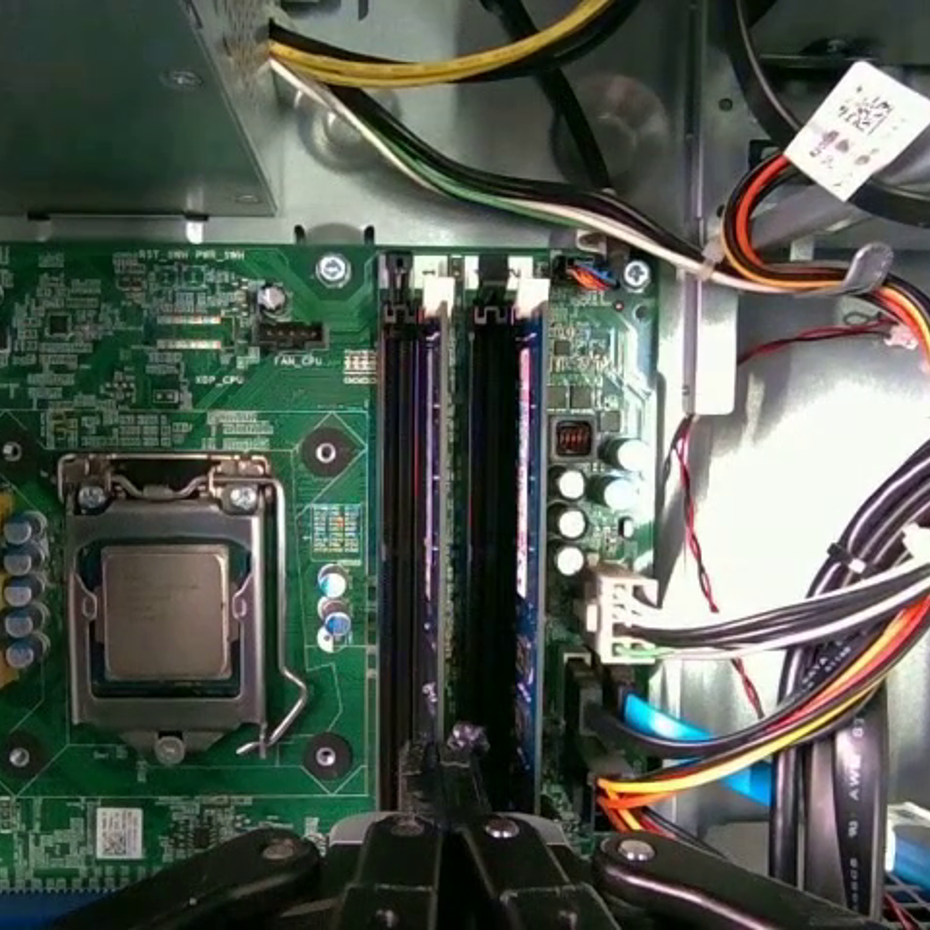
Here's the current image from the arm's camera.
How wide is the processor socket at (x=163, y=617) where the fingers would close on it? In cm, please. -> About 2.9 centimeters
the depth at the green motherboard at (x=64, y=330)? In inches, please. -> About 7.1 inches
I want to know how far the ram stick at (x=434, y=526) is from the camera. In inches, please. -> About 7.1 inches
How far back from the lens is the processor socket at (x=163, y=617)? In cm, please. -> About 18.1 centimeters
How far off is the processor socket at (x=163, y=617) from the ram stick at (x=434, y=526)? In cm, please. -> About 6.7 centimeters
